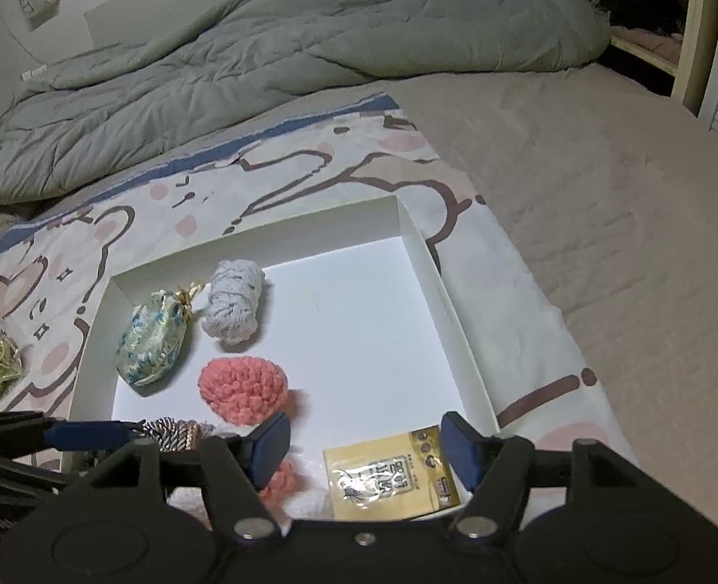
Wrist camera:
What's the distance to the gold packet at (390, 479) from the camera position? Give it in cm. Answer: 20.2 cm
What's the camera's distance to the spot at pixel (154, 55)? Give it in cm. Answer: 78.2 cm
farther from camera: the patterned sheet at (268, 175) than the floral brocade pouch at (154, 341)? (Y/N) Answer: Y
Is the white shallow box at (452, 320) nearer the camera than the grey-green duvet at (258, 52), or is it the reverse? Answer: The white shallow box
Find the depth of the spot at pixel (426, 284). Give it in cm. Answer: 31.0 cm
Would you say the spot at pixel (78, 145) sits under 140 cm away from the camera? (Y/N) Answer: Y
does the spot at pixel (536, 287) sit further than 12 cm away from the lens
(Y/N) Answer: Y
